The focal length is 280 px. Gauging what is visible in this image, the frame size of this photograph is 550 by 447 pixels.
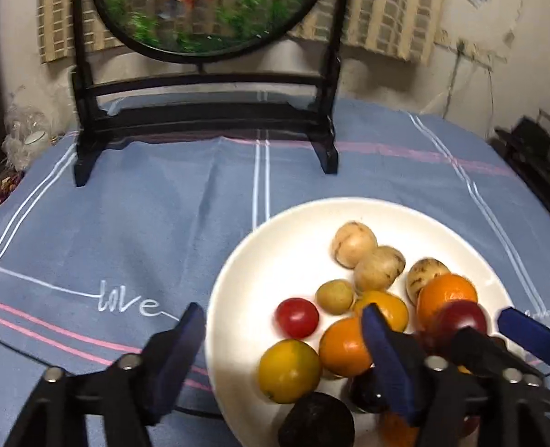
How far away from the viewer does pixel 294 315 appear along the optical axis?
17.2cm

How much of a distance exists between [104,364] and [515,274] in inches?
16.45

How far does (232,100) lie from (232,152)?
7.8 centimetres

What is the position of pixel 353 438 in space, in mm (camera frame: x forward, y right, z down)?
(121, 43, 120)

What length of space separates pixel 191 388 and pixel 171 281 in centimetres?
9.2

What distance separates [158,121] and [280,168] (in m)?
0.183

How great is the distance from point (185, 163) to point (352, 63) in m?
0.836

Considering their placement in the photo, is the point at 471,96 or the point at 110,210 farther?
the point at 471,96

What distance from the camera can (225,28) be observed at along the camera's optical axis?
283 millimetres

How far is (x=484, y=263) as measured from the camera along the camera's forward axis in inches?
8.44

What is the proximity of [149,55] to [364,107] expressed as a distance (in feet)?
1.351

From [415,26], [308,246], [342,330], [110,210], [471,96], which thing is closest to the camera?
[342,330]

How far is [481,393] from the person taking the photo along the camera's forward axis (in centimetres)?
5.7

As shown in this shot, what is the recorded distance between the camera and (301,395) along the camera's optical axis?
133 millimetres

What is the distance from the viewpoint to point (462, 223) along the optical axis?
0.295m

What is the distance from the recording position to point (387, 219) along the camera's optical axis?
0.257m

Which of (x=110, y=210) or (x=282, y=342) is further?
(x=110, y=210)

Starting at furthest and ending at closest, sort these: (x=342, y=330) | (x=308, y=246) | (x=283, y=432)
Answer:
(x=308, y=246) > (x=342, y=330) > (x=283, y=432)

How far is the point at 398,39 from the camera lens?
718 millimetres

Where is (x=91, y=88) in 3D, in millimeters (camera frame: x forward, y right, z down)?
(293, -251, -185)

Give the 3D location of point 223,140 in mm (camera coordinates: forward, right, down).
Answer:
(385, -74, -118)

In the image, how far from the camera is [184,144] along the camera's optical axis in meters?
0.374

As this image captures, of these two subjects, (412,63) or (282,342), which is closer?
(282,342)
